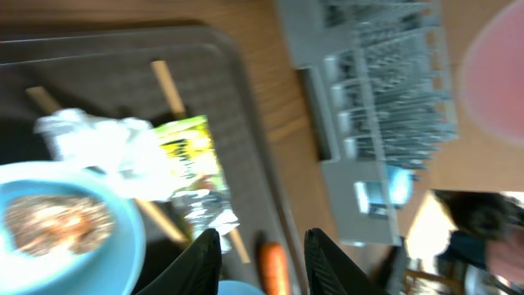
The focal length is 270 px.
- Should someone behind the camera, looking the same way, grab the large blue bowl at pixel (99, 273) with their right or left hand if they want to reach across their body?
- Right
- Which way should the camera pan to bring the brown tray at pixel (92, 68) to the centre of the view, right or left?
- Left
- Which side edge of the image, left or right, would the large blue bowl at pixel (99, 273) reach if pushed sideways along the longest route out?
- Right
